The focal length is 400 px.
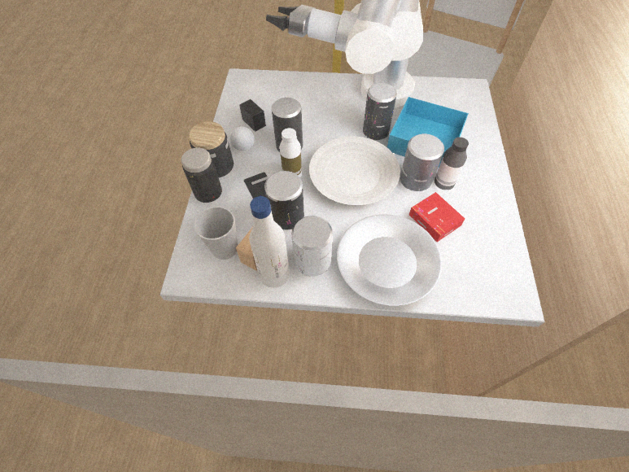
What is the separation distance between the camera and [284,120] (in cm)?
86.5

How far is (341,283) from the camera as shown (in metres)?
0.778

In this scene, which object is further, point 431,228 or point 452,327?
point 452,327

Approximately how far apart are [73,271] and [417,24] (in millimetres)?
1771

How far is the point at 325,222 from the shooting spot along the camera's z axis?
0.722 m

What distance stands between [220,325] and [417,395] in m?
1.418

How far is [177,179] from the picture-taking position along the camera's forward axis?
2132 millimetres

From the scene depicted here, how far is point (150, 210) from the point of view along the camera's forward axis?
202.4cm

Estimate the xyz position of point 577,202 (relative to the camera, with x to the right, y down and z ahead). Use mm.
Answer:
(520, -67, 789)

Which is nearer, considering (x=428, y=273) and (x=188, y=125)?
(x=428, y=273)

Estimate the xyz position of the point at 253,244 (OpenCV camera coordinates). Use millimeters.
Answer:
(-101, 14, 658)

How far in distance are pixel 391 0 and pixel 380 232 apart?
47.5 cm

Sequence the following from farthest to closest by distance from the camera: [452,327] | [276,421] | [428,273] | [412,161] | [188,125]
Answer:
[188,125] > [452,327] > [412,161] > [428,273] > [276,421]

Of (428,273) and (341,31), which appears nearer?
(428,273)

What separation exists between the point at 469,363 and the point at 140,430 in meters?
1.216

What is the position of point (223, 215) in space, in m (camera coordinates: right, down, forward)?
(-0.178, -0.040, 0.776)

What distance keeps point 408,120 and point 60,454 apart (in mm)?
1649

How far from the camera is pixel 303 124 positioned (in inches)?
39.97

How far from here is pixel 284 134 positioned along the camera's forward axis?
0.820 m

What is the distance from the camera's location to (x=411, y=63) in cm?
190.2

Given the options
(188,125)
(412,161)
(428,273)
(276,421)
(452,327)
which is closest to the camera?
(276,421)

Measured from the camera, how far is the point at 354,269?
784mm

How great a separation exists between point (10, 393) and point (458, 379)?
5.633 feet
